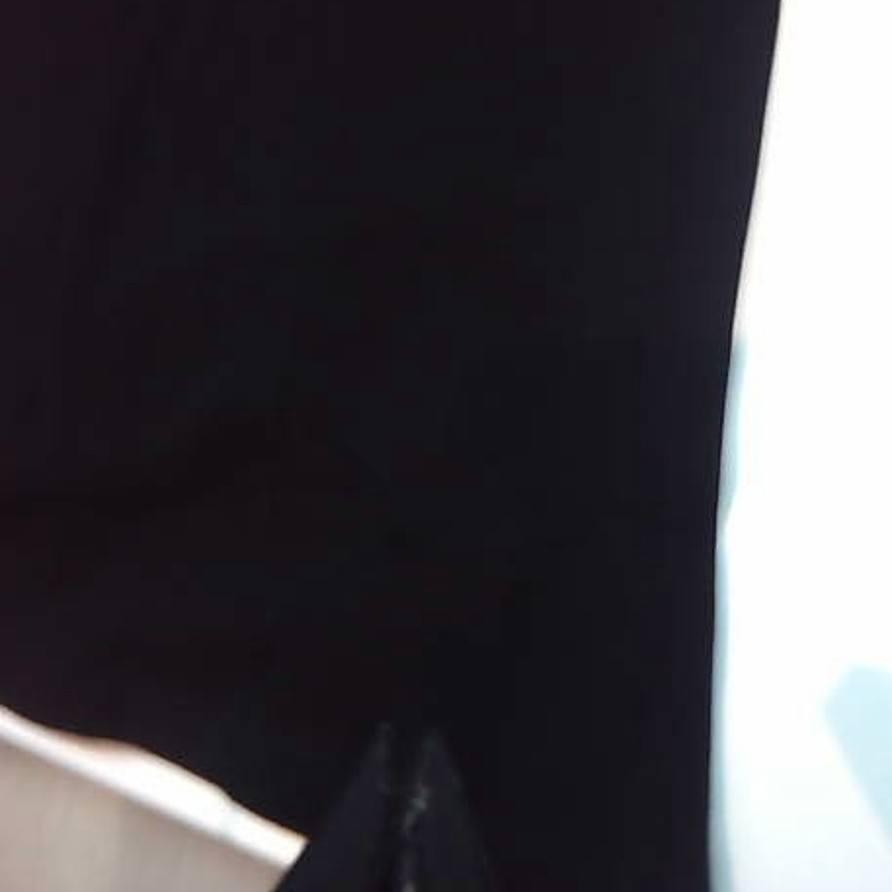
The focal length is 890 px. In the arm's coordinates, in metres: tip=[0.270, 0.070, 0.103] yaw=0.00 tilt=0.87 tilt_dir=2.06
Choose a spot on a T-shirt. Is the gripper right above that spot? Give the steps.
T-shirt: pixel (307, 346)
Spot straight below the gripper: (674, 696)
Gap right in the image ≈ -0.091 m
Gap up in the image ≈ 0.078 m
Image right, in the arm's axes = (cos(yaw), sin(yaw)) = (cos(0.00), sin(0.00)) = (1.000, 0.000)
Image up, in the arm's axes = (-sin(yaw), cos(yaw)) = (0.000, 1.000)
Move = gap right · image right + gap up · image up = -0.091 · (1.000, 0.000) + 0.078 · (0.000, 1.000) = (-0.091, 0.078) m
Goal = tip + move = (0.270, 0.070) + (-0.091, 0.078) = (0.179, 0.148) m
Distance to move = √((-0.091)² + 0.078²) = 0.120 m
Lined up (within 0.02 m)? 0.120 ≥ 0.02, so no
